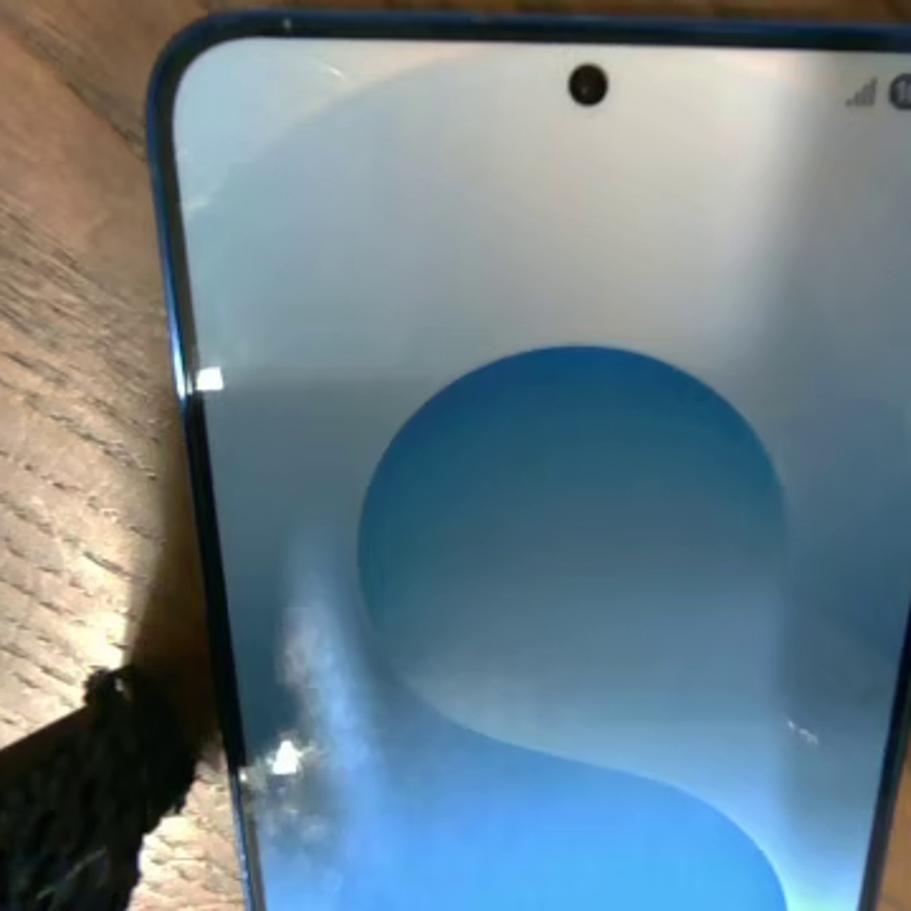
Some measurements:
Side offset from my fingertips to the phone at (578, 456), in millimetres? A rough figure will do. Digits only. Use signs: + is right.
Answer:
3
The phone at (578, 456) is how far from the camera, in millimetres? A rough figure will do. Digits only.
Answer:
81
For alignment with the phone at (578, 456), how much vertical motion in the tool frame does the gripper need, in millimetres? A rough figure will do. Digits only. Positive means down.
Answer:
-37
